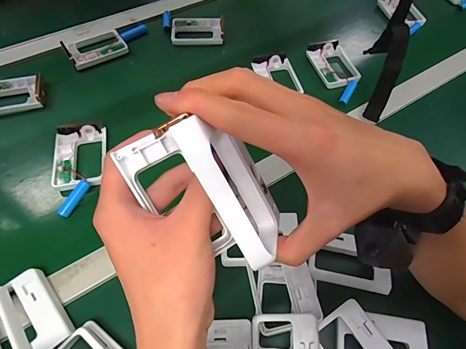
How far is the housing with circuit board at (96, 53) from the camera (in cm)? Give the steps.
Endpoints: (68, 56), (122, 37)
Actual span: about 10.2 cm
Span in the image = sqrt((122 - 68)^2 + (56 - 37)^2) = 57 px
Focal length: about 330 px
Distance from the camera = focal length * actual span / span in the image = 330 * 10.2 / 57 = 59.1 cm
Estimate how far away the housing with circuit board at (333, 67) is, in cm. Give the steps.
Endpoints: (316, 42), (344, 86)
Actual span: about 9.3 cm
Span in the image = sqrt((344 - 316)^2 + (86 - 42)^2) = 52 px
Distance from the camera = focal length * actual span / span in the image = 330 * 9.3 / 52 = 59.0 cm
